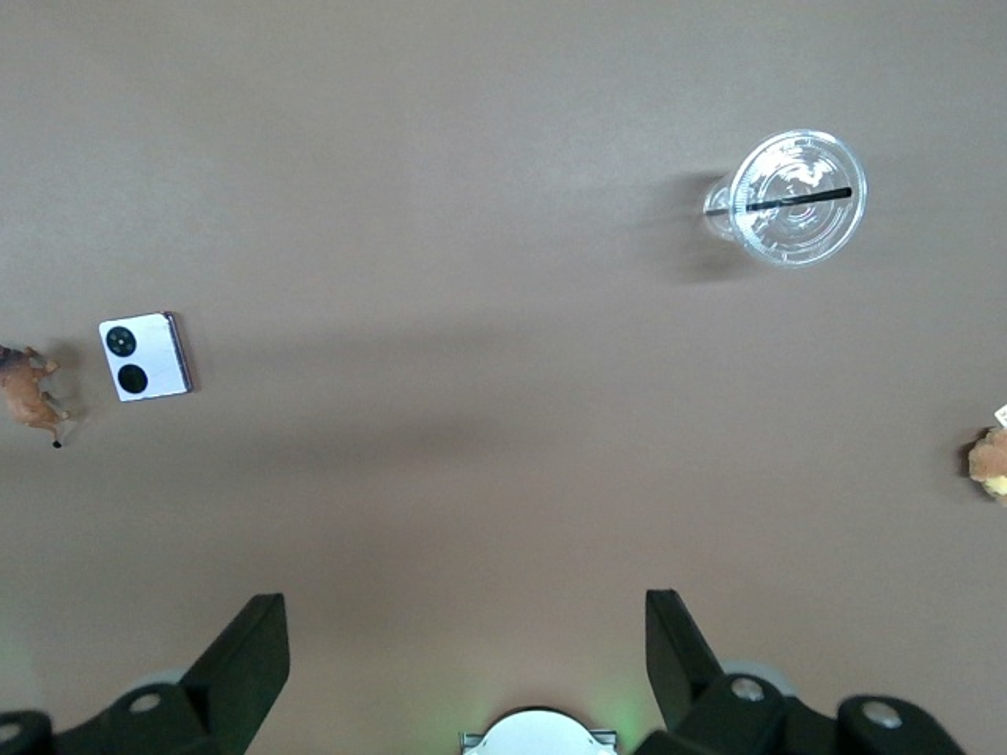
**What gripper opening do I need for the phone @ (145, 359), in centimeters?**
8.0 centimeters

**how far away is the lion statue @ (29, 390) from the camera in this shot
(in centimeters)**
61.1 centimeters or so.

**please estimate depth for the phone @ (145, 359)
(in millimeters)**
The depth is 622 millimeters.

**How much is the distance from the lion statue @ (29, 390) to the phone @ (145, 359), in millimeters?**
About 117 millimeters, straight-line.

